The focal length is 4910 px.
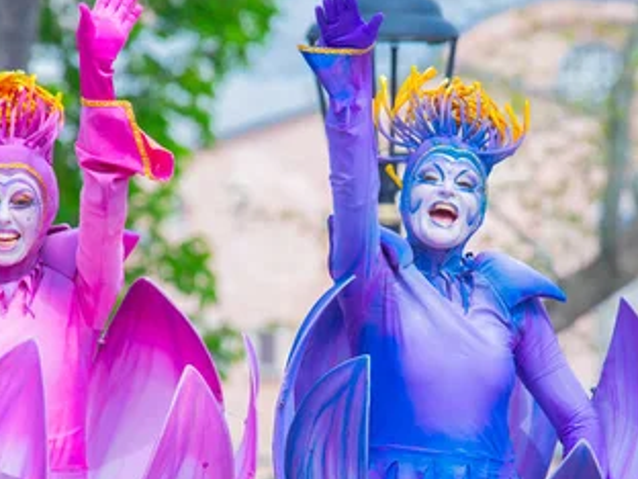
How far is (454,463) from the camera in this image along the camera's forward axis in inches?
465

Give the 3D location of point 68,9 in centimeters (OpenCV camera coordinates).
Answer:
(-162, -149, 3189)

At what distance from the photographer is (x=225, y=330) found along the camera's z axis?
106ft

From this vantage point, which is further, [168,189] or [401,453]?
[168,189]

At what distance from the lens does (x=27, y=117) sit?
1231 centimetres

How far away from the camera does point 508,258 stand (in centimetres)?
1250

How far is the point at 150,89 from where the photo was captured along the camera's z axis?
32816 millimetres

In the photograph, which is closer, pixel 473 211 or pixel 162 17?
pixel 473 211

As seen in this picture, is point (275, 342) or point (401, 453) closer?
point (401, 453)

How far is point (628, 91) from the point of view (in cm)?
2892

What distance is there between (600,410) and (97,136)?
1.54 m

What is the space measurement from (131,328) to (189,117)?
67.2ft

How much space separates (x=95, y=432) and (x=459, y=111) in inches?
48.2

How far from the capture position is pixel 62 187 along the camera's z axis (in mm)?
30081

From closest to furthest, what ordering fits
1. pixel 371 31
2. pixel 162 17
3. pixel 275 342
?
pixel 371 31 < pixel 162 17 < pixel 275 342

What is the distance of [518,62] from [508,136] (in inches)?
852

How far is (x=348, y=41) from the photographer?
11308 millimetres

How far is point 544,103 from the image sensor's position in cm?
3698

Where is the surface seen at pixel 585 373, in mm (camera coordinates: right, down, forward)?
(3978, 1997, 73127)

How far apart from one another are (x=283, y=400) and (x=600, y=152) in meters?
19.0

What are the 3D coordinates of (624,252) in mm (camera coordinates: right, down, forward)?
(1693, 73, 27159)

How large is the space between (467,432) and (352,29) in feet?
3.75

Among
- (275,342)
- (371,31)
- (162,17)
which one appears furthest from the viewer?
(275,342)
